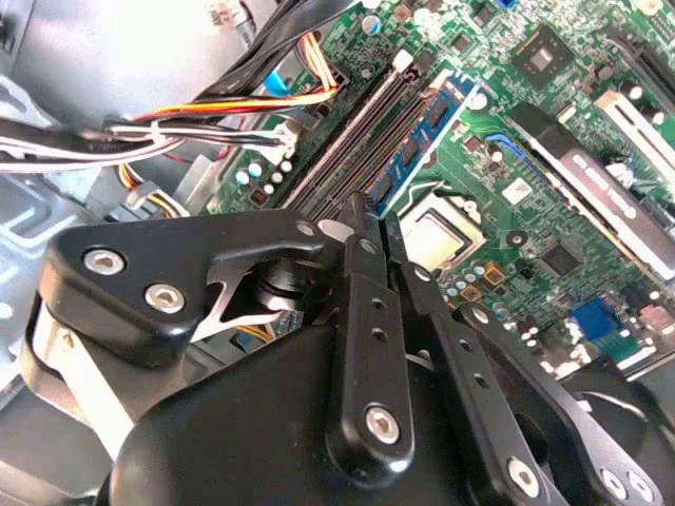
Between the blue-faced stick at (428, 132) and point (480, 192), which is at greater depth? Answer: point (480, 192)
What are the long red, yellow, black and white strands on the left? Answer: Bundled cables
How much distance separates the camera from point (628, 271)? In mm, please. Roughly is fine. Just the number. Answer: 251
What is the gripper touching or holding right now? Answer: Its fingertips are at the near end of a blue memory module.
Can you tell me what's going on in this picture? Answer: A black robotic gripper is reaching into an open computer, with its fingers at a blue memory module on a green circuit board full of chips, slots and cables.
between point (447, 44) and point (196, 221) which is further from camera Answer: point (447, 44)
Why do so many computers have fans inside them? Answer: Fans move air through the computer to carry heat away from its parts.
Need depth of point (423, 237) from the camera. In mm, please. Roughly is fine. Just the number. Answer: 254
